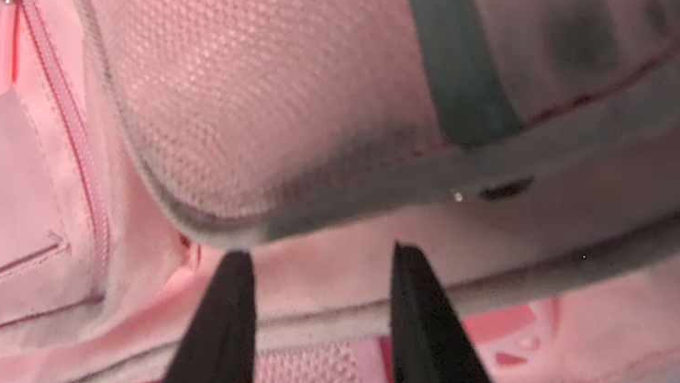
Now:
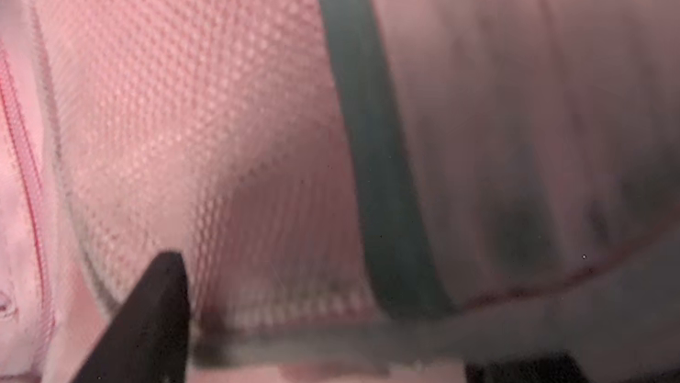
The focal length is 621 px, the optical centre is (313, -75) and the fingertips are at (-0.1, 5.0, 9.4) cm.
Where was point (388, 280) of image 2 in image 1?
[455, 111]
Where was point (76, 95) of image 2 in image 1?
[123, 11]
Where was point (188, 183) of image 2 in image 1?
[245, 72]
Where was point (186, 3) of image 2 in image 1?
out of view
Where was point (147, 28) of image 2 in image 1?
out of view
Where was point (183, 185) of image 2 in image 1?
[241, 75]
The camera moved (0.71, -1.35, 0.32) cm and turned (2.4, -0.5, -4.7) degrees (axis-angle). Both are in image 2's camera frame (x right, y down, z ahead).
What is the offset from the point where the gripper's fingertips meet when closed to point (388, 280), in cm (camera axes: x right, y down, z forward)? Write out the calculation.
Same point in image 1: (455, 111)
Lens distortion: small, but non-square pixels can throw off triangulation
Estimated depth ≈ 7.7 cm
Right of the camera ≈ 0.9 cm
Down from the camera ≈ 4.1 cm
From the fingertips = (right, down, depth) - fingertips = (0.9, 4.1, 7.7) - (-0.1, 5.0, 9.4) = (1.0, -0.9, -1.7) cm
Would closing now pinch that exact spot? maybe
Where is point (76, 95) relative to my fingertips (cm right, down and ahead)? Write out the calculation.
Same point in image 1: (123, 11)
Lens distortion: small, but non-square pixels can throw off triangulation
Estimated depth ≈ 12.2 cm
Right of the camera ≈ -4.7 cm
Down from the camera ≈ 3.1 cm
From the fingertips = (right, down, depth) - fingertips = (-4.7, 3.1, 12.2) - (-0.1, 5.0, 9.4) = (-4.6, -1.9, 2.8) cm
Would closing now pinch that exact spot? no
